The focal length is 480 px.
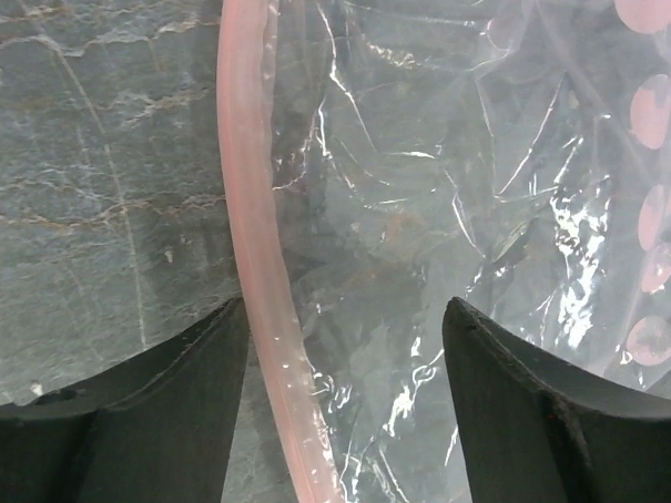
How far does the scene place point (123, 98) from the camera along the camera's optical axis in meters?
0.156

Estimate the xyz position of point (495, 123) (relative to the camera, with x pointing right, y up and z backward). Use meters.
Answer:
(0.074, 0.059, -0.218)

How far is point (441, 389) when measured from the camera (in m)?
0.219

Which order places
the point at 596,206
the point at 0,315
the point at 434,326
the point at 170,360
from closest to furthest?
1. the point at 170,360
2. the point at 0,315
3. the point at 434,326
4. the point at 596,206

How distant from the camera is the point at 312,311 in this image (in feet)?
0.622

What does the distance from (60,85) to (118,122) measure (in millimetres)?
18

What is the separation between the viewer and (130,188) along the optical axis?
0.159 metres

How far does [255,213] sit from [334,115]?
0.159ft

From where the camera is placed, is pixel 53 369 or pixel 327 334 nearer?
pixel 53 369

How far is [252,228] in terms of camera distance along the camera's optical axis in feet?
0.580

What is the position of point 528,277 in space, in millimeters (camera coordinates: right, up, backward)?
(97, -13, -237)

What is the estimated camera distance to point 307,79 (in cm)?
17.9

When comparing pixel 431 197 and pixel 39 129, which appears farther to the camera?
pixel 431 197

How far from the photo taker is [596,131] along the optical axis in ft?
0.815

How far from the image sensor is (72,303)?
15.5cm

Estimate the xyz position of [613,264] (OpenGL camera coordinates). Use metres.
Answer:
(0.158, -0.007, -0.266)

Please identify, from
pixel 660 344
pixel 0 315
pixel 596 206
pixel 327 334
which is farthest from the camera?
pixel 660 344

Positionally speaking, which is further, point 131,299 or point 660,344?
point 660,344

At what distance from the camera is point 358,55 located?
185mm

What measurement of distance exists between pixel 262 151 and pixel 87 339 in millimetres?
87

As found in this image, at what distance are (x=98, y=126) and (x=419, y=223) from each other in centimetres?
12.6
